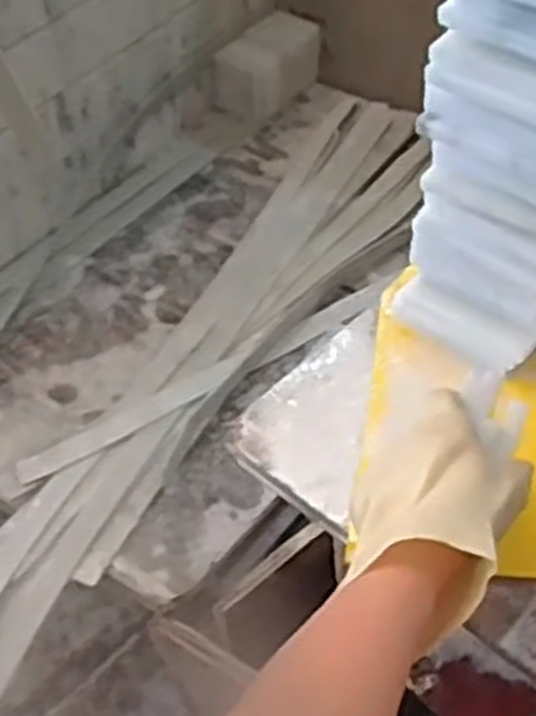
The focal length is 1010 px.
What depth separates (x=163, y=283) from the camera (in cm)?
158.1

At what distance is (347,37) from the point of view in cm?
173.7

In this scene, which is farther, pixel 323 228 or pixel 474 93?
pixel 323 228

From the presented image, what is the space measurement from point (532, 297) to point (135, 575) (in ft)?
2.509

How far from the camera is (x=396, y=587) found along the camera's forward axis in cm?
41.2

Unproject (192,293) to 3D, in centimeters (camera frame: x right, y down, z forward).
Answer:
(-11.3, -9.6, 154.2)

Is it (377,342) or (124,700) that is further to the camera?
(124,700)

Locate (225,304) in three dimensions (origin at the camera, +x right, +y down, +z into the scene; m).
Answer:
(-0.061, -0.077, 1.482)

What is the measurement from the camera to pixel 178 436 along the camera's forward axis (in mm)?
1323

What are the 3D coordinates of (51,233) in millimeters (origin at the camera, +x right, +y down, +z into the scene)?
(-348, -199, 1668)

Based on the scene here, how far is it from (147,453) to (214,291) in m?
0.316

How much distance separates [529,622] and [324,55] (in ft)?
4.685

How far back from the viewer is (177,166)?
1.785 metres

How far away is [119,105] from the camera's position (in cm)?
169.1

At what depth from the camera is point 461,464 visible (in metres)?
0.494

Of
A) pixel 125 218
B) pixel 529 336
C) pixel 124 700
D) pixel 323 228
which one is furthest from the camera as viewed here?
pixel 125 218

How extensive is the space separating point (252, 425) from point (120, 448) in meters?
0.638

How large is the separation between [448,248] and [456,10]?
0.540 feet

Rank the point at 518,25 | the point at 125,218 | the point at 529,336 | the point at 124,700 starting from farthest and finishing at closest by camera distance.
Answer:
the point at 125,218 > the point at 124,700 > the point at 529,336 > the point at 518,25

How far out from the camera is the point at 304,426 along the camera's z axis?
27.15 inches

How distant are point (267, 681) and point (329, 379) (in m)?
0.364

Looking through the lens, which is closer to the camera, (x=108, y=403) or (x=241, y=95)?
(x=108, y=403)

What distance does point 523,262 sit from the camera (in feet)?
2.039
